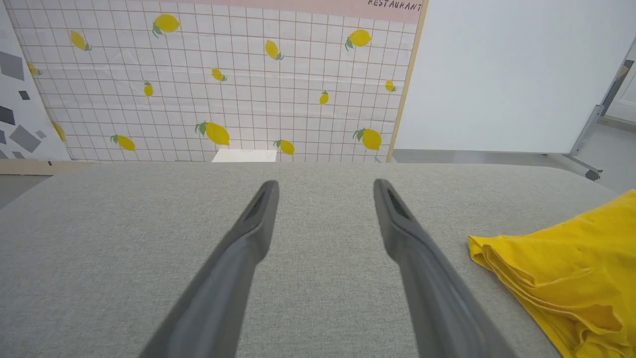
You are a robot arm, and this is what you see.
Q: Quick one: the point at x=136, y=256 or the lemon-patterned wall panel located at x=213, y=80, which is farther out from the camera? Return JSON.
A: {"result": "lemon-patterned wall panel located at x=213, y=80"}
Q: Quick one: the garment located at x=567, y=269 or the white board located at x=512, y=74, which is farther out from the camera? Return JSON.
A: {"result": "white board"}
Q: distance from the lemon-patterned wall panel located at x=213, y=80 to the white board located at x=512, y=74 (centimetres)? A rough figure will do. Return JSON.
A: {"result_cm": 126}
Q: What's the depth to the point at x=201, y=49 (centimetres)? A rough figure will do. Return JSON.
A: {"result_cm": 75}
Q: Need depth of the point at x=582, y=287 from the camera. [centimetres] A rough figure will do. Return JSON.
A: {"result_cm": 20}
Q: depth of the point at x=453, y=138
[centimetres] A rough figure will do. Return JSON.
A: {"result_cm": 120}
